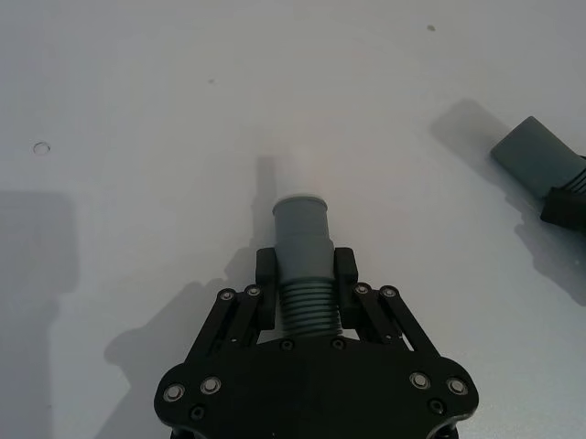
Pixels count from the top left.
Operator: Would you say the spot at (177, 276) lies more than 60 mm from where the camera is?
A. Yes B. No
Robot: A
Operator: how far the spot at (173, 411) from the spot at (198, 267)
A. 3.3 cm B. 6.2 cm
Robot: B
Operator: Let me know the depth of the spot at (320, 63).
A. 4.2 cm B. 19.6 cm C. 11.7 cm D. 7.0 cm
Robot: B
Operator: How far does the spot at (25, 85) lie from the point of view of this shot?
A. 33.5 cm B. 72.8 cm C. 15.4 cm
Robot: C
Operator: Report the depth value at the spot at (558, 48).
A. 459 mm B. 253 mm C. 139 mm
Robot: B
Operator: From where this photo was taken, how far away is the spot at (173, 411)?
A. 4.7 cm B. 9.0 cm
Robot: B
